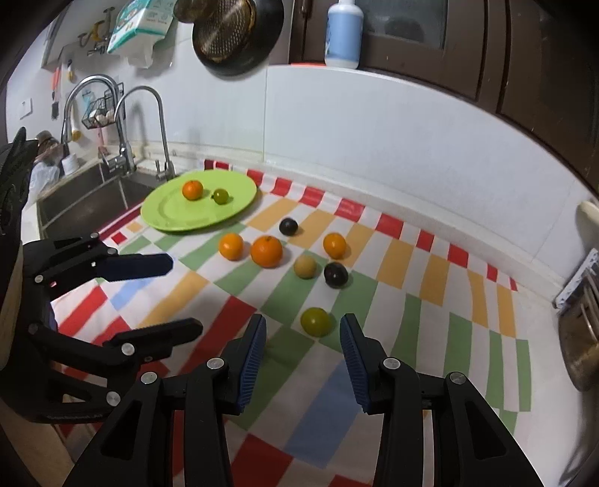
Need the camera-distance difference: pixel (450, 177) minus pixel (299, 335). Roughly is fine.
8 centimeters.
How far does the camera sit from pixel (488, 350)? Roughly is fine.
21 centimeters.
From the camera's point of view, how much farther is pixel (306, 171) than pixel (484, 218)? Roughly is fine.
11 centimeters.
is pixel (282, 450) closer than 10 centimeters to the camera
No.
Tell me how far into the scene pixel (412, 283) sits, measured from the camera. Roughly is fine.
28 centimeters.
Using depth, how far is pixel (299, 335) from pixel (450, 177)? Roughly is fine.
32 centimeters.
Estimate how far pixel (306, 171) lies from pixel (488, 350) in the physical scene. Roughly is fine.
42 centimeters.
